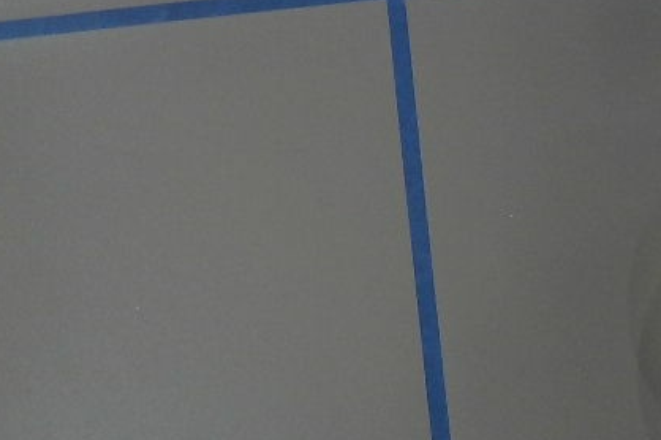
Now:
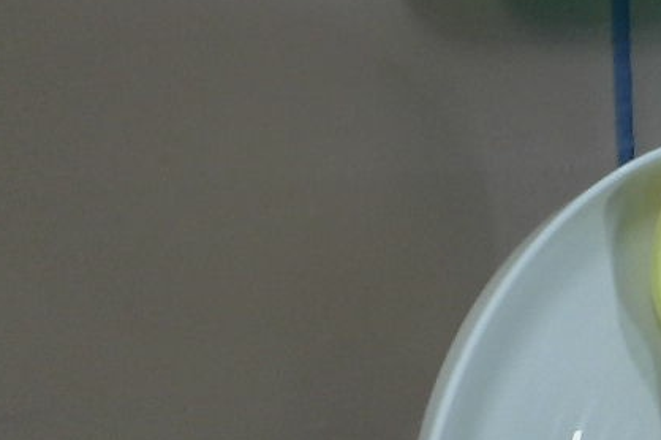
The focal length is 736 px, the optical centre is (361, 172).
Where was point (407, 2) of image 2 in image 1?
out of view
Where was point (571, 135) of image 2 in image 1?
out of view
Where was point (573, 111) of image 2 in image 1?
out of view
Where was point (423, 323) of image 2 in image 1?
out of view
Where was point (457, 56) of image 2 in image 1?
out of view
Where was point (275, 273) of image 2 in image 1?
out of view
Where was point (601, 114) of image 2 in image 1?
out of view
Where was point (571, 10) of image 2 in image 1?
out of view
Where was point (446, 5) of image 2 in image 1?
out of view
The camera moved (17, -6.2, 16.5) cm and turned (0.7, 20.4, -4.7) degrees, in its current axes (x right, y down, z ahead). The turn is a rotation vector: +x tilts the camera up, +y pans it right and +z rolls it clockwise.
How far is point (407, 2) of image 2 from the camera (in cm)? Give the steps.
In image 1: out of view, so can't triangulate
Depth by eye ≈ 30.8 cm
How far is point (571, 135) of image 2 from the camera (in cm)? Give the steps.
In image 1: out of view, so can't triangulate
Depth by eye ≈ 33.2 cm
